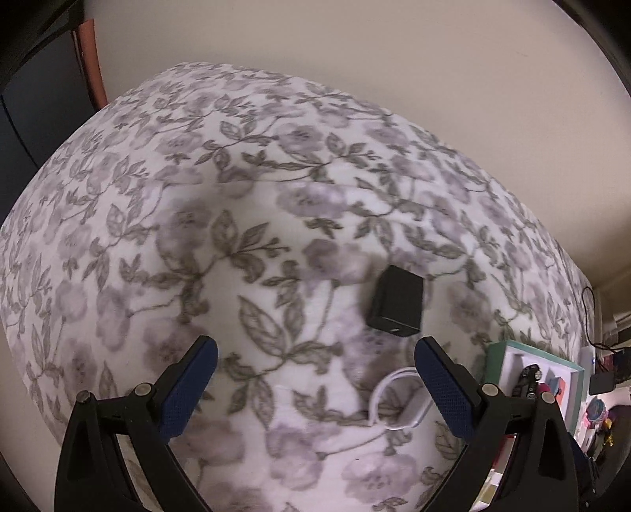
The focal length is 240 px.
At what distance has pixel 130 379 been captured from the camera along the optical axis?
0.150m

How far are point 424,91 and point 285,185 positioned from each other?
0.329 metres

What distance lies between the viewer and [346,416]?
170mm

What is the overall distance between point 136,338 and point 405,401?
24.4 centimetres

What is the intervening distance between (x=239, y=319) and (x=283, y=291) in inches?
1.74

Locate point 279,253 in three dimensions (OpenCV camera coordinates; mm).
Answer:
(-32, -16, 218)

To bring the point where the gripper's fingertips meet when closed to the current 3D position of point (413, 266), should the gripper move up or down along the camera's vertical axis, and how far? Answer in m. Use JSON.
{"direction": "up", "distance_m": 0.039}

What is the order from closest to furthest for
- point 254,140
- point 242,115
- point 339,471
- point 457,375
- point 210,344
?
1. point 457,375
2. point 210,344
3. point 339,471
4. point 254,140
5. point 242,115

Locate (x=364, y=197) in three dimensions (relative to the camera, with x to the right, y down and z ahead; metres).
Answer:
(0.052, -0.078, 0.245)

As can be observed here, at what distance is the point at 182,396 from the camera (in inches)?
2.85

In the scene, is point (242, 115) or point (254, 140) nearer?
point (254, 140)

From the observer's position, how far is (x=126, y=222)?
20.5 cm

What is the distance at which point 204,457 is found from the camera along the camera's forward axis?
13.7 centimetres

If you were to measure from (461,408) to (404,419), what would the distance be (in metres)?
0.135

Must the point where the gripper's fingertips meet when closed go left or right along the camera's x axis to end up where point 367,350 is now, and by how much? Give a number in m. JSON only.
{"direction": "right", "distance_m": 0.045}

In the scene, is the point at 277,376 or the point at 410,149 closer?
the point at 277,376

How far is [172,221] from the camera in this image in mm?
213

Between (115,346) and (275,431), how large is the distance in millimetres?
161

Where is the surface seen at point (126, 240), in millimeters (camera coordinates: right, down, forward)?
(-198, -32, 197)

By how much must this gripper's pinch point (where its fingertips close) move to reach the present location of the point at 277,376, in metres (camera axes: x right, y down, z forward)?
(-0.029, 0.048, 0.046)

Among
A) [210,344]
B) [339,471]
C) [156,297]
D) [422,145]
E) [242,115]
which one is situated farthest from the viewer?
[422,145]

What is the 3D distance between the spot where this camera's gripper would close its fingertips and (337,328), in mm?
72

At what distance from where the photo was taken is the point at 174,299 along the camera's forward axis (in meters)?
0.186

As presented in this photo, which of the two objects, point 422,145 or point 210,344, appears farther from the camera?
point 422,145

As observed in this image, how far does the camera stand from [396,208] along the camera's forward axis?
25.0cm

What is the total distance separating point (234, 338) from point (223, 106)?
35.2cm

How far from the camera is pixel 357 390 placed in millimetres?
180
